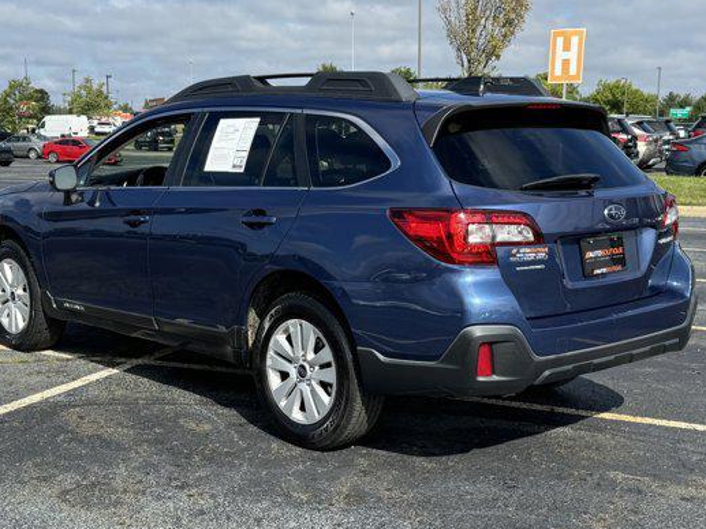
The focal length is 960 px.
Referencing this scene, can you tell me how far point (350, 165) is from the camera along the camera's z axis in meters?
4.67

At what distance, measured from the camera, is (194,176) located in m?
5.40

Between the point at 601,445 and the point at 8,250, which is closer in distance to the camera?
the point at 601,445

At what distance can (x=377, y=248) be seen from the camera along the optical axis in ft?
14.2

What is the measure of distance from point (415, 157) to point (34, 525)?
226cm

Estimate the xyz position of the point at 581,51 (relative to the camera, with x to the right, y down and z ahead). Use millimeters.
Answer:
(5476, -5135, 23355)

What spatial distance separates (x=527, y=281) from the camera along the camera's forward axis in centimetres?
422

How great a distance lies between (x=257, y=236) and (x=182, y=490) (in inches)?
52.8

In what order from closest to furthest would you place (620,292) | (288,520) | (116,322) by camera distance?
(288,520), (620,292), (116,322)

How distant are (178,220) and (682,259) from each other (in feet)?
8.95

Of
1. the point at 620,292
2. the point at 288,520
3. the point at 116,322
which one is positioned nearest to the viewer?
the point at 288,520

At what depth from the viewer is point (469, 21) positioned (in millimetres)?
28517

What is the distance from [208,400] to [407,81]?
2191mm

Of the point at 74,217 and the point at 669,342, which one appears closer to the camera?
the point at 669,342

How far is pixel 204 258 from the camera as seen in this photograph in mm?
5143

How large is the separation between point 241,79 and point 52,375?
2313 mm

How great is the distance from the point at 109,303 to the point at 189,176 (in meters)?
1.03

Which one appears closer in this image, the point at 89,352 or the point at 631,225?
the point at 631,225

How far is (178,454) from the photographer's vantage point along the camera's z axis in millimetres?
4676

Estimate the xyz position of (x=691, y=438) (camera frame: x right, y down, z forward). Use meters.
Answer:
(1.75, 0.90, 5.03)

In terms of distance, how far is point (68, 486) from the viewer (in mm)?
4242

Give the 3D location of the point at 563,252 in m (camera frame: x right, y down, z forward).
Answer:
(0.94, -0.05, 4.35)

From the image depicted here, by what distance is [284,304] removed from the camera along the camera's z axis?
4.76 meters
